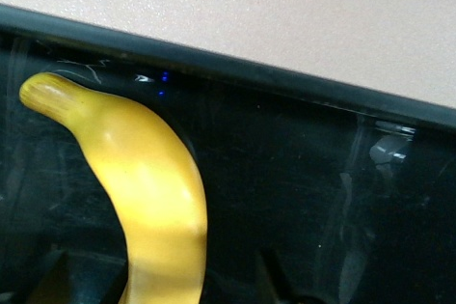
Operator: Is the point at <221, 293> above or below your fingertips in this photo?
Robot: below
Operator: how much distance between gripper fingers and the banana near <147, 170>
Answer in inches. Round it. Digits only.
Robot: 2
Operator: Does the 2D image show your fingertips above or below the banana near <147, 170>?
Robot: below
